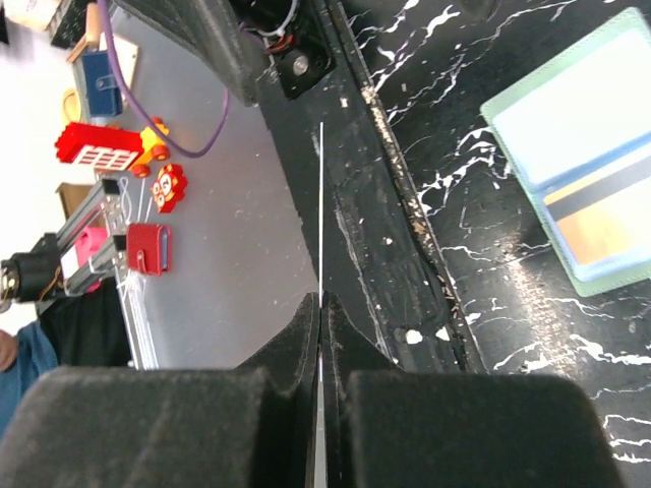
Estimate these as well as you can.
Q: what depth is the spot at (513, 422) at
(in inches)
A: Looks like 1.2 in.
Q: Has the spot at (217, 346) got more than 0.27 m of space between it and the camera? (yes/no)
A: Yes
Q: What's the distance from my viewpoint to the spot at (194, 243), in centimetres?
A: 57.2 cm.
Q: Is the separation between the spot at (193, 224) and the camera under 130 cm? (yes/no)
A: Yes
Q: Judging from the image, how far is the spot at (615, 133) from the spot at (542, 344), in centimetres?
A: About 15.3 cm.
